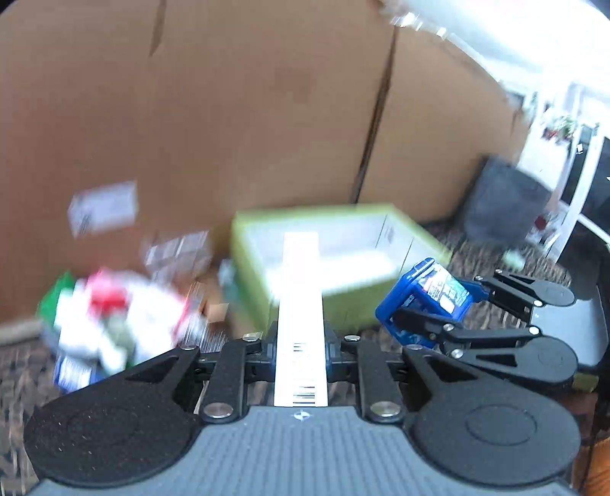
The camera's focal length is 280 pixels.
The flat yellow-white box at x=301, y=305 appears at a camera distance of 12cm.
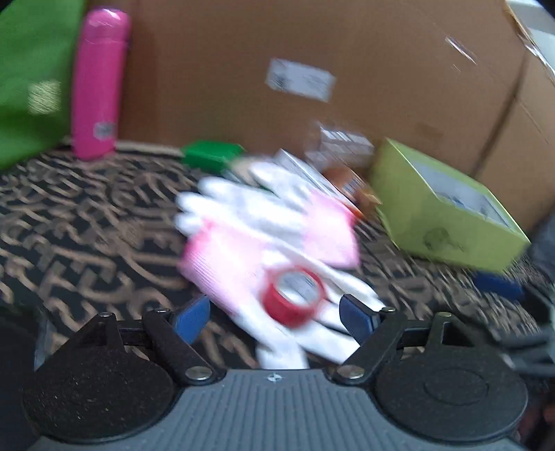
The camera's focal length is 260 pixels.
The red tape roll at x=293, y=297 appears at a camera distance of 18cm.
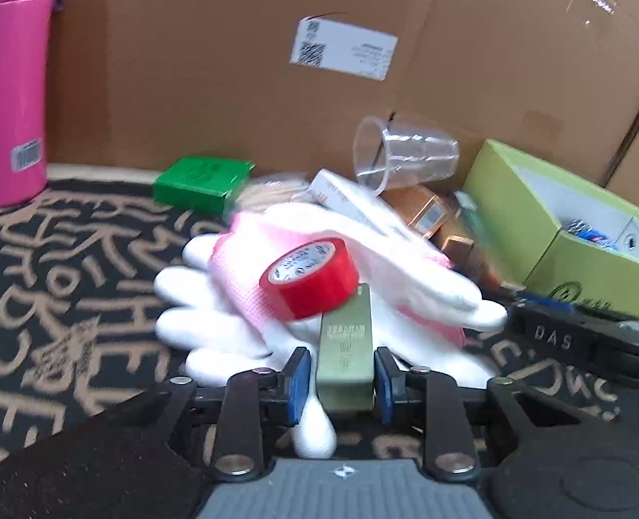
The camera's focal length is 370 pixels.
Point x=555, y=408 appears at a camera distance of 7cm.
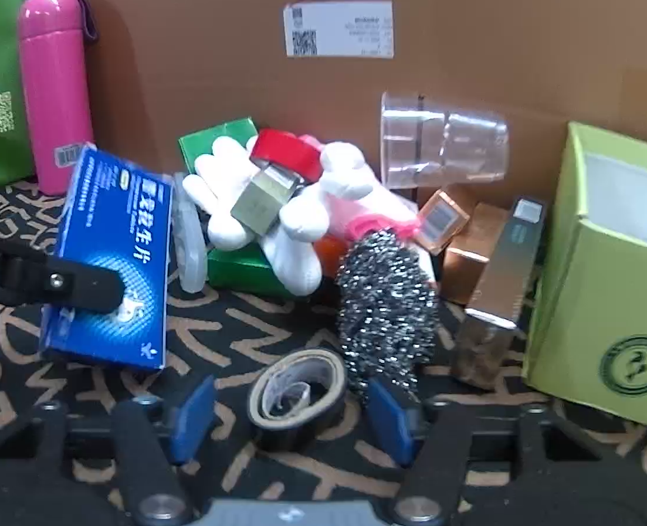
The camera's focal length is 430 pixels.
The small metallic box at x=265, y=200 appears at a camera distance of 22cm.
